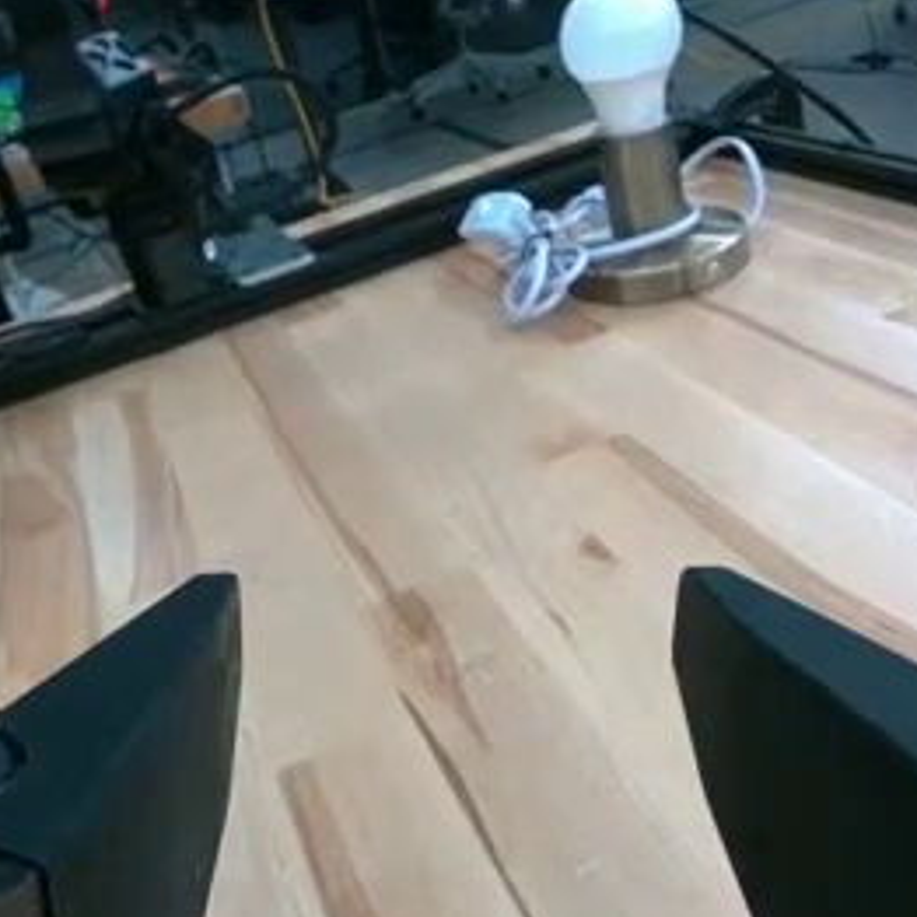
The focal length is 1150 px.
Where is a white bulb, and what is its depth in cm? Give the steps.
Pixel: (628, 22)
Edge pixels: (561, 52), (677, 52)
Span in the image = 677 - 561 = 116 px
True span ≈ 5.8 cm
Depth = focal length × true span / span in the image = 1150 × 5.8 / 116 = 57.5 cm
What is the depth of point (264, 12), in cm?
388.7
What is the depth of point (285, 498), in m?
0.49
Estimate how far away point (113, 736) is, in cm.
7.4
